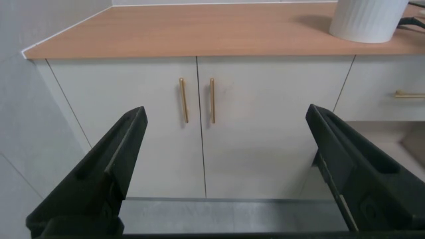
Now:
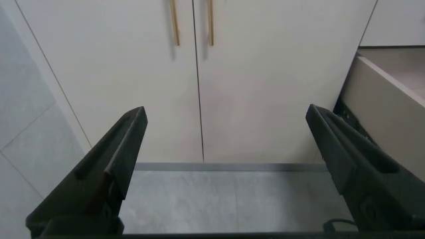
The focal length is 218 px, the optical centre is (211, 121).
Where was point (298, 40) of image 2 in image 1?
[282, 116]
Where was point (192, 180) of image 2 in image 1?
[196, 210]
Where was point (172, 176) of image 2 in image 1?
[178, 206]
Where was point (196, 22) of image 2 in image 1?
[201, 105]
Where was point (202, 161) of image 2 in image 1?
[204, 196]
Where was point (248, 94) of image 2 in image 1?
[242, 151]
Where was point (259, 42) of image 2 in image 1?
[252, 118]
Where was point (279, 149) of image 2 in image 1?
[270, 188]
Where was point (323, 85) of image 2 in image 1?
[304, 146]
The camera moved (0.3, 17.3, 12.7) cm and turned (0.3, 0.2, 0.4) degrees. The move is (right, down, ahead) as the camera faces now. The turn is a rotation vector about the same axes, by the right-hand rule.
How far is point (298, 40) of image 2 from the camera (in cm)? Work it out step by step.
In image 1: (282, 116)
Lens distortion: small
With the camera's turn undone = (282, 116) rotated by (-0.3, -0.2, -0.4) degrees = (281, 117)
Parallax in y = 117 - 40 = 77 px
Pixels from centre = 117 - 121 = -4 px
Depth = (focal length * move down - pixels from centre * move ahead) / parallax = (218 * 17.3 - (-4) * 12.7) / 77 = (3771.4 - (-50.8)) / 77 = 3822.2 / 77 = 49.6 cm
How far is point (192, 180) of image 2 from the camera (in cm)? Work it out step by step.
In image 1: (196, 210)
Lens distortion: small
With the camera's turn undone = (196, 210) rotated by (-0.3, -0.2, -0.4) degrees = (196, 211)
Parallax in y = 211 - 180 = 31 px
Pixels from centre = 211 - 121 = 90 px
Depth = (focal length * move down - pixels from centre * move ahead) / parallax = (218 * 17.3 - 90 * 12.7) / 31 = (3771.4 - 1143) / 31 = 2628.4 / 31 = 84.8 cm
